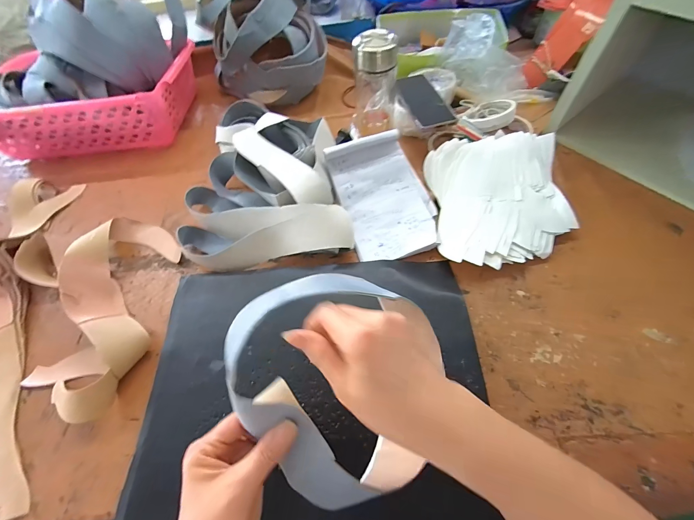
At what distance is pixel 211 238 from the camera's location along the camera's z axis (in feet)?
1.753

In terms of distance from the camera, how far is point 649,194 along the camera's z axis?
0.501m

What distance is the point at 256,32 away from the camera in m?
0.625

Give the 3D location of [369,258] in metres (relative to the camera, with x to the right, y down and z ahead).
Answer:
(0.036, -0.003, 0.485)

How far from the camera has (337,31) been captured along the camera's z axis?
30.03 inches

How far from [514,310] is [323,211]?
311mm

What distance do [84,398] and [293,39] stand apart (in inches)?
28.80

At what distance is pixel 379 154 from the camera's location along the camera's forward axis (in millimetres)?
542

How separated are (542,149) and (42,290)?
0.874 m

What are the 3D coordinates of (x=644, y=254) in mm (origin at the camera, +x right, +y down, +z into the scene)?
(466, -9, 478)

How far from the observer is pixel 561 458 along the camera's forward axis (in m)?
0.229

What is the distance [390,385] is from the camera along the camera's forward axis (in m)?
0.204

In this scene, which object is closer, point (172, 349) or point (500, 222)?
point (172, 349)

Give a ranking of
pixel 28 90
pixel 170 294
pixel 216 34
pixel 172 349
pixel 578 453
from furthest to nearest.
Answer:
pixel 216 34 > pixel 28 90 > pixel 170 294 > pixel 172 349 > pixel 578 453

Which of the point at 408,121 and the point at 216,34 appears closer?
the point at 408,121

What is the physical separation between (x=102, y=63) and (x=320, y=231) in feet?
1.685

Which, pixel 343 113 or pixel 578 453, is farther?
pixel 343 113

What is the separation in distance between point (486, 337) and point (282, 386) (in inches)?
10.96

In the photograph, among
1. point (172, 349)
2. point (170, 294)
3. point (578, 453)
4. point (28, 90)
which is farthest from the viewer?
point (28, 90)

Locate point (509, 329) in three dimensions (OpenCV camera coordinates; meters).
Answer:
(0.223, 0.095, 0.418)

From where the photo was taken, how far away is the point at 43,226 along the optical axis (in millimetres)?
558

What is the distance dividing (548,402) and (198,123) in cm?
85.9

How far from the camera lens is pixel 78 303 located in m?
0.442
